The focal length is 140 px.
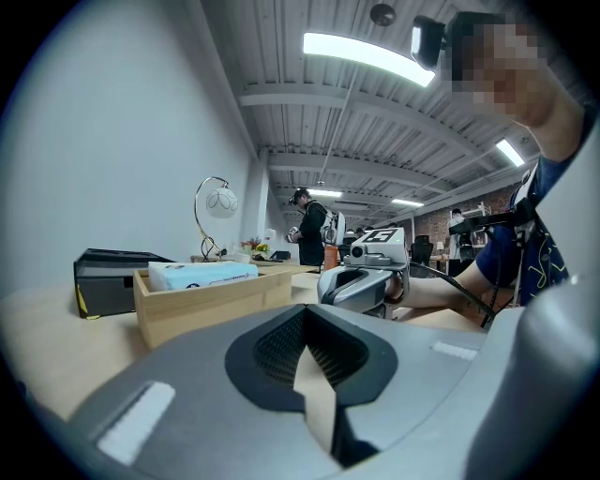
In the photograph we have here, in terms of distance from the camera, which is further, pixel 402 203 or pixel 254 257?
pixel 402 203

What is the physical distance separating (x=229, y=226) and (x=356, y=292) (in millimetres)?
2170

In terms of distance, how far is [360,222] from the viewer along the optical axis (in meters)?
4.938

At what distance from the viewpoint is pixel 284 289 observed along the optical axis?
0.753ft

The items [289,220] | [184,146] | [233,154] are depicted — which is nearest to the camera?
[184,146]

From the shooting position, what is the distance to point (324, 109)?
1.720 meters

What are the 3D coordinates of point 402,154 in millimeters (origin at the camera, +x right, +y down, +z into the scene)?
(2232, -1863, 2449)

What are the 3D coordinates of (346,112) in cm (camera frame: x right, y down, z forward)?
(70.9, -197.5, 173.1)

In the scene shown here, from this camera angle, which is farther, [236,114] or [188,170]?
[236,114]

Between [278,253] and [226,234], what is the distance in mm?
887

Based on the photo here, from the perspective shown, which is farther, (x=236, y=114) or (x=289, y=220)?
(x=289, y=220)

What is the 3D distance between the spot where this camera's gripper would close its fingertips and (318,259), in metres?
1.453

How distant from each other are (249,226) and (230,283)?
250.5 centimetres

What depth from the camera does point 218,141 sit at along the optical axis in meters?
1.407

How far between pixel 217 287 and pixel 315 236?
1439 millimetres

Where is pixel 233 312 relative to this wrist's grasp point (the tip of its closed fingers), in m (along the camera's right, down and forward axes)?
(-0.080, 0.026, 0.024)

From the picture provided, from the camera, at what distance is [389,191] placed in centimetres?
404.1

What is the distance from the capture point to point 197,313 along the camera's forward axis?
0.098 metres

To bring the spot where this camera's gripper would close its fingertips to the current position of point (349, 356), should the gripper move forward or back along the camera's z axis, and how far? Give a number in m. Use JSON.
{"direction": "back", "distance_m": 0.047}

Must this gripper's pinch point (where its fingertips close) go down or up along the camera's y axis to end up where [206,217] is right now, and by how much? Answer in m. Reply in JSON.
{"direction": "up", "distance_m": 0.296}

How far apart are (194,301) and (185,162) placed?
1496mm

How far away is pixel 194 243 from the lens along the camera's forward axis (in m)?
1.221

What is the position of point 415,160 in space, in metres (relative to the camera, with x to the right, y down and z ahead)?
(2.690, -1.834, 2.537)

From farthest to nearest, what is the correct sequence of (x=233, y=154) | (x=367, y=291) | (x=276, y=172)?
(x=276, y=172) → (x=233, y=154) → (x=367, y=291)

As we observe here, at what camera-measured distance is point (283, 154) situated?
2.906 m

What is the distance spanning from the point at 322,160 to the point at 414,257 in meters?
2.804

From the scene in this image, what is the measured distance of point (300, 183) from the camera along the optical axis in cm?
418.5
